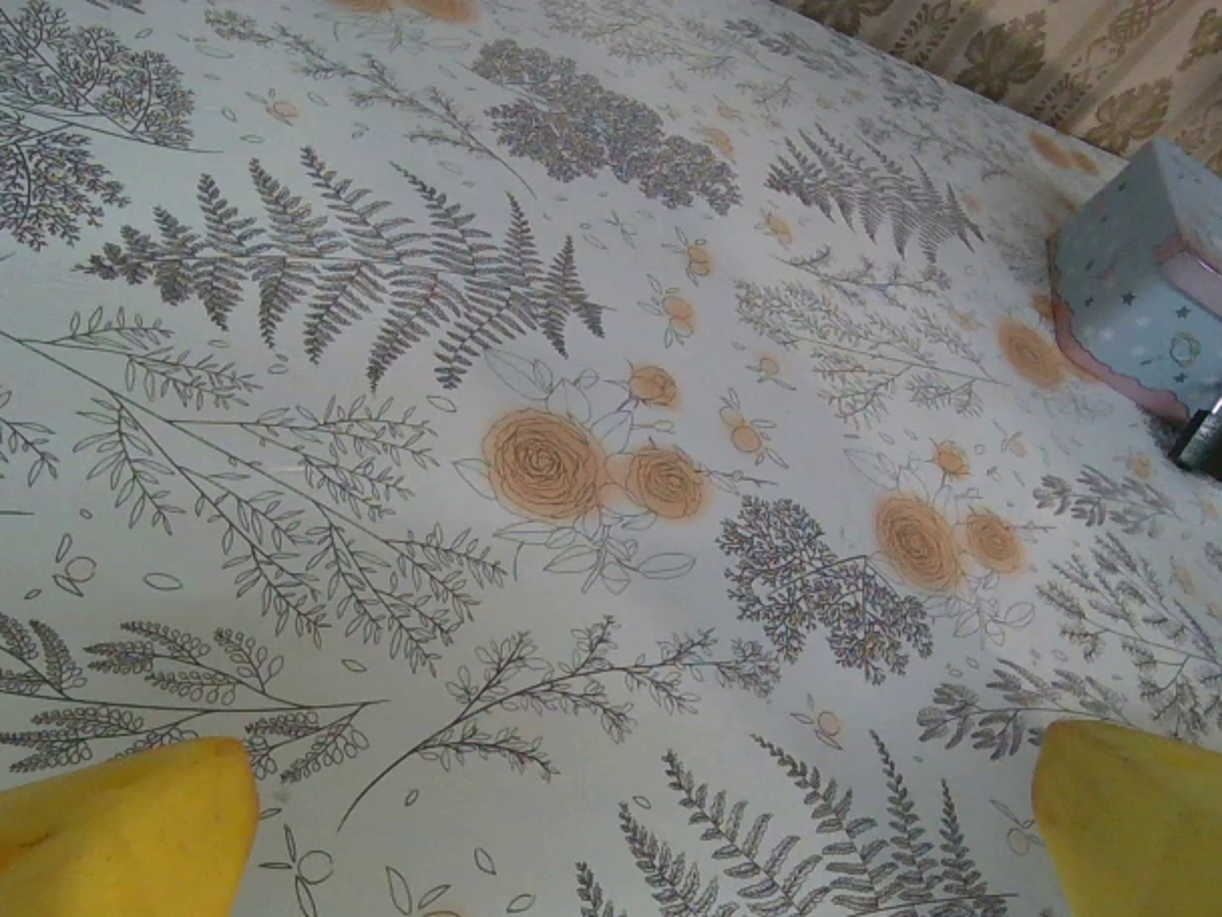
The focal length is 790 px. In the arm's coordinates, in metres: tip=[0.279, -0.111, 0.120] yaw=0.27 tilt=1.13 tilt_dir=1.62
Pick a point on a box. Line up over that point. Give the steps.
Box: pixel (1164, 282)
Where the gripper would land: (443, 895)
Error right in the picture ≈ 0.300 m
Error up in the picture ≈ 0.270 m
Picture right, in the arm's axes = (cos(yaw), sin(yaw)) = (cos(0.27), sin(0.27)) = (0.964, 0.267)
Picture up, in the arm's axes = (-sin(yaw), cos(yaw)) = (-0.267, 0.964)
Move = error right * picture right + error up * picture up = 0.300 * (0.964, 0.267) + 0.270 * (-0.267, 0.964) = (0.217, 0.340) m
New position = tip + move = (0.279, -0.111) + (0.217, 0.340) = (0.496, 0.229) m
Length of the move = sqrt(0.217^2 + 0.340^2) = 0.403 m
Lined up already (within 0.02 m)? 0.403 >= 0.02, so no
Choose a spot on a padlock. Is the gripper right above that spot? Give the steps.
Padlock: pixel (1214, 427)
Where the gripper would land: (443, 895)
Error right in the picture ≈ 0.361 m
Error up in the picture ≈ 0.227 m
Picture right, in the arm's axes = (cos(yaw), sin(yaw)) = (cos(0.27), sin(0.27)) = (0.964, 0.267)
Picture up, in the arm's axes = (-sin(yaw), cos(yaw)) = (-0.267, 0.964)
Move = error right * picture right + error up * picture up = 0.361 * (0.964, 0.267) + 0.227 * (-0.267, 0.964) = (0.287, 0.315) m
New position = tip + move = (0.279, -0.111) + (0.287, 0.315) = (0.566, 0.204) m
Length of the move = sqrt(0.287^2 + 0.315^2) = 0.426 m
Lined up (within 0.02 m)? 0.426 >= 0.02, so no
